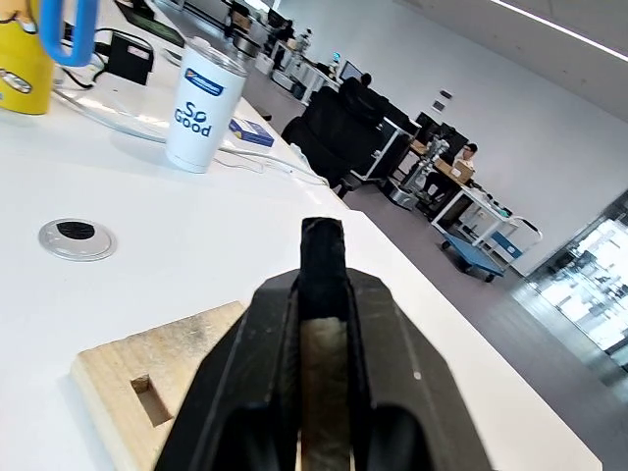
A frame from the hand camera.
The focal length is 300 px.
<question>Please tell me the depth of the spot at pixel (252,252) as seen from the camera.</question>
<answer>around 16.2 inches</answer>
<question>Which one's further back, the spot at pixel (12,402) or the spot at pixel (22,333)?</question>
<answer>the spot at pixel (22,333)</answer>
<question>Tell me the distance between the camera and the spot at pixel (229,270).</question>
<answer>around 14.2 inches</answer>
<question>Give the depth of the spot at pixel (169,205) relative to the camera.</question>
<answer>around 15.4 inches</answer>
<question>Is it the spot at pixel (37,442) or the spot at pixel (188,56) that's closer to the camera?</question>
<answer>the spot at pixel (37,442)</answer>
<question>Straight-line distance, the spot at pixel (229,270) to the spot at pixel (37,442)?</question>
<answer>around 8.6 inches</answer>
